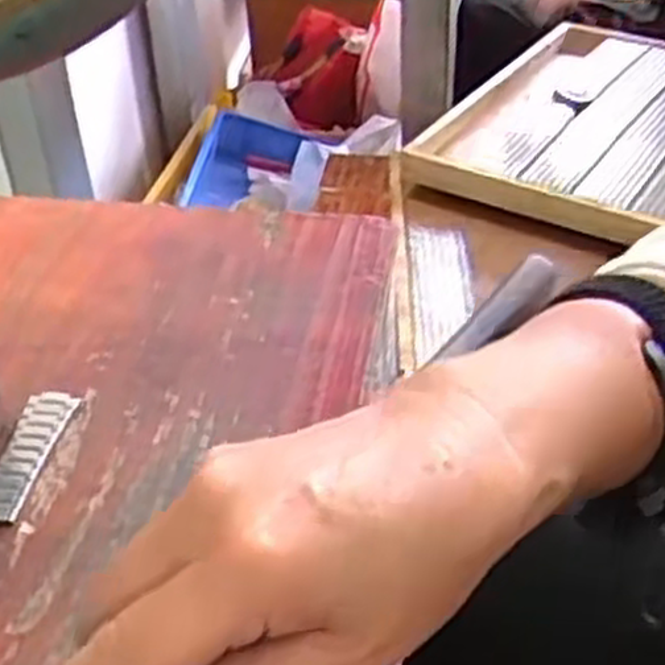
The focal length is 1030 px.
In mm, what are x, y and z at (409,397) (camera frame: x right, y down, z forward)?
(21, 18, 276)

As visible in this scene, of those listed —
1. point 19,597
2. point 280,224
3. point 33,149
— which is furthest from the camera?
point 33,149

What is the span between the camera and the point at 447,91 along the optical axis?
1.224 meters

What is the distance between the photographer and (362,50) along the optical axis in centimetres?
188.8

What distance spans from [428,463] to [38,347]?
0.286 meters

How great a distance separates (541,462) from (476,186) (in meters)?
0.744

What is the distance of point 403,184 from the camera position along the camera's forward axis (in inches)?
40.08

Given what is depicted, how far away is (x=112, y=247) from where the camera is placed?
55.0cm

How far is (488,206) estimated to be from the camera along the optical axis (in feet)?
3.219

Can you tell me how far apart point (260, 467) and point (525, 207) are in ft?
2.492

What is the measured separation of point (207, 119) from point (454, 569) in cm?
148.3

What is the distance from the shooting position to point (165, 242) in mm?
553

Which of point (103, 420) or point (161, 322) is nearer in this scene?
point (103, 420)

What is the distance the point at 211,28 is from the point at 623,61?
1.213 meters

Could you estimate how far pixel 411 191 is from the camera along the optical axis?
1.021m

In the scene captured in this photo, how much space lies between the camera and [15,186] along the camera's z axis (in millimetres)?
1236

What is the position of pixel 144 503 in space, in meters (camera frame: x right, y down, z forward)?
(-0.073, 0.067, 0.405)

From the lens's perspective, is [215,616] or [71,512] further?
[71,512]

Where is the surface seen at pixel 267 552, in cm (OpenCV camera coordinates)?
(-1.4, 4.9, 22.7)

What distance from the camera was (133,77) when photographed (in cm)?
156.3

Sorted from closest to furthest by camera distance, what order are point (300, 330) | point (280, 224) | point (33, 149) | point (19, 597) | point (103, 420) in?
1. point (19, 597)
2. point (103, 420)
3. point (300, 330)
4. point (280, 224)
5. point (33, 149)

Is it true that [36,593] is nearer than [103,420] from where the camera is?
Yes

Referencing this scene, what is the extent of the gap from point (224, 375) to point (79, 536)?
106mm
